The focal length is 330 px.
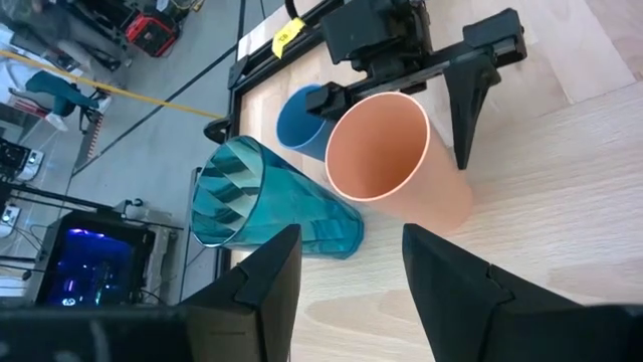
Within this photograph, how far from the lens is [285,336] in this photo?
0.267 ft

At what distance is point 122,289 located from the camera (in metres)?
2.02

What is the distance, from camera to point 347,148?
22.9 cm

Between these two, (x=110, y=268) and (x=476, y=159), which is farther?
(x=110, y=268)

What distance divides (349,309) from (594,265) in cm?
20.4

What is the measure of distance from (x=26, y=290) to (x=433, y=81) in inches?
90.82

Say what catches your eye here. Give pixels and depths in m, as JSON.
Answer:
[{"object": "orange cup", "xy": [387, 160], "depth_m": 0.254}]

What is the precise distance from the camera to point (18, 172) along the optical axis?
4.03m

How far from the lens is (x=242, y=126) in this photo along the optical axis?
641 mm

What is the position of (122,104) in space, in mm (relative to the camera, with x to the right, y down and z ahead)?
(-2682, -1068, 4280)

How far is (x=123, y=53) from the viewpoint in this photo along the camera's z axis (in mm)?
4412

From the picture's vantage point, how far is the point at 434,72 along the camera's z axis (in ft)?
0.84

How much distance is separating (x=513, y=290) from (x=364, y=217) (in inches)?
11.33

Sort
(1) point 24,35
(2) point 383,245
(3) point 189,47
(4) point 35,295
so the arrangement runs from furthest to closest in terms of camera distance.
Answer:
1. (1) point 24,35
2. (3) point 189,47
3. (4) point 35,295
4. (2) point 383,245

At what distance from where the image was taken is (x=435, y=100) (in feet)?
1.29

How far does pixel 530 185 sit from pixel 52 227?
7.833 feet

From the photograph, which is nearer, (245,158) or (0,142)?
(245,158)

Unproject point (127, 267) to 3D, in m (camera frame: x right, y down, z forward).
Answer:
(-1.266, 0.536, 2.073)
